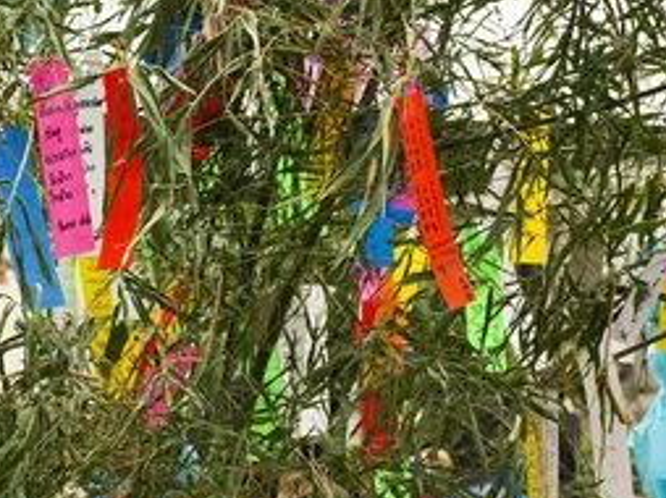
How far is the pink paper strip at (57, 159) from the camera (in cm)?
172.1
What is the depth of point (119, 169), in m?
1.702
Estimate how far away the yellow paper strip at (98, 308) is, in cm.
191.9
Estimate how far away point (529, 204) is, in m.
1.834
